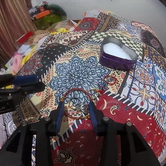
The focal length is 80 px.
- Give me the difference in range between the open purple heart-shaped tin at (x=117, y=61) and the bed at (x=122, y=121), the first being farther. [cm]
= 5
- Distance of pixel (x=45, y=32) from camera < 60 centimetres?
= no
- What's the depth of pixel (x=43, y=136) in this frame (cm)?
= 5
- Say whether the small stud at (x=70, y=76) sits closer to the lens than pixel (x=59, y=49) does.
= yes
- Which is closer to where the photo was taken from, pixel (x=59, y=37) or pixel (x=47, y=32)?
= pixel (x=59, y=37)
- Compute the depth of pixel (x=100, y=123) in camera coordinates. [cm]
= 7
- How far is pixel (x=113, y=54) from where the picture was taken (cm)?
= 16
